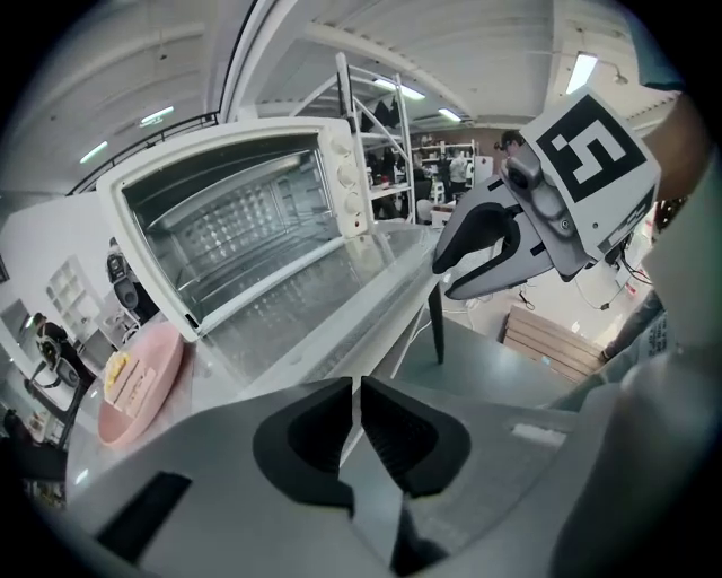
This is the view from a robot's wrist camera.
Question: In this photo, does the spot at pixel column 421, row 189 lie less than 1300 millimeters from the point the shot was taken from?
Answer: No.

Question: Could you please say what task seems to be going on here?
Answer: Using grippers at an open toaster oven, possibly to handle food.

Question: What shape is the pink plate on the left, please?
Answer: It looks like a rounded oval from this angle.

Question: Now determine: the spot at pixel column 326, row 141 or the white toaster oven seen at column 243, row 216, which is farther from the camera?
Answer: The white toaster oven seen at column 243, row 216.

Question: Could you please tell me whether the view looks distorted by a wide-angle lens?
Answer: Yes, strong fisheye distortion.

